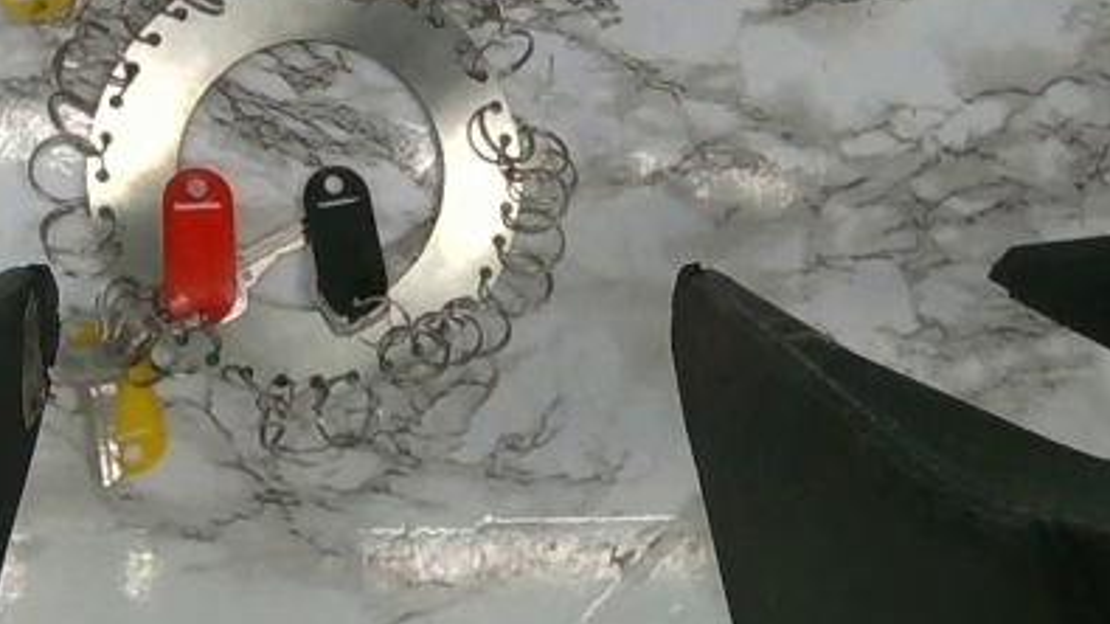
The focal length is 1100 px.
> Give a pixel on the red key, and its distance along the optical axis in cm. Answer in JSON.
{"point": [195, 245], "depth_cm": 33.5}
